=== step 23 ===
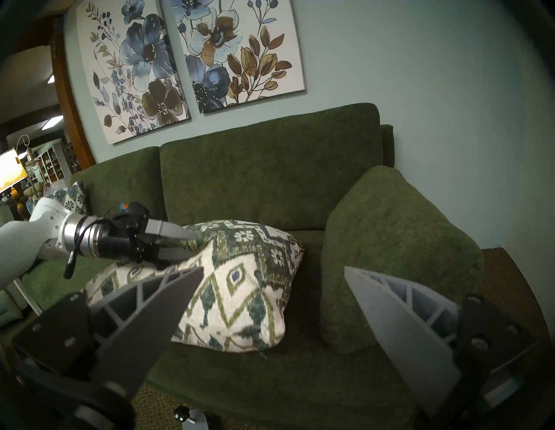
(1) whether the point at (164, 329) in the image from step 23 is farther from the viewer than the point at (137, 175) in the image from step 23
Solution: no
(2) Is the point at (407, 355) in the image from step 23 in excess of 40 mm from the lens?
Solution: yes
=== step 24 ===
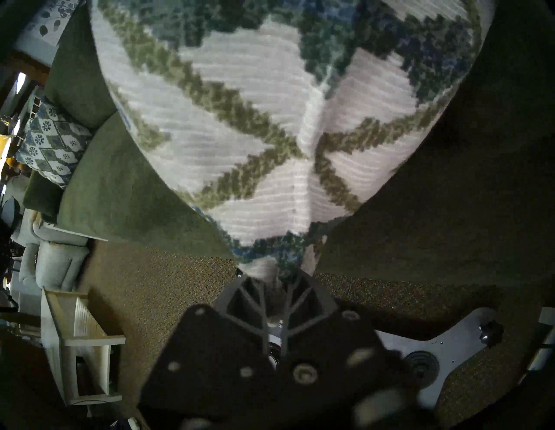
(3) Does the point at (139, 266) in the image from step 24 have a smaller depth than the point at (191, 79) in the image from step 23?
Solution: no
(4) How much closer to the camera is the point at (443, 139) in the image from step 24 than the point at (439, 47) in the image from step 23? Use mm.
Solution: 589 mm
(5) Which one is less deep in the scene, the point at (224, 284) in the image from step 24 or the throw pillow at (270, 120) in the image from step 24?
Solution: the throw pillow at (270, 120) in the image from step 24
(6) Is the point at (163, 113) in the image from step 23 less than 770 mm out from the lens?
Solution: no
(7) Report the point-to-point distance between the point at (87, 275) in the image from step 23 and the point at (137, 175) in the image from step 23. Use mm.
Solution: 534 mm
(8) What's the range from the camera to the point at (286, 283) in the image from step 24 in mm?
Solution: 98 mm
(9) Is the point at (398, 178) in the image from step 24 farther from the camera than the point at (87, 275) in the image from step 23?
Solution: no
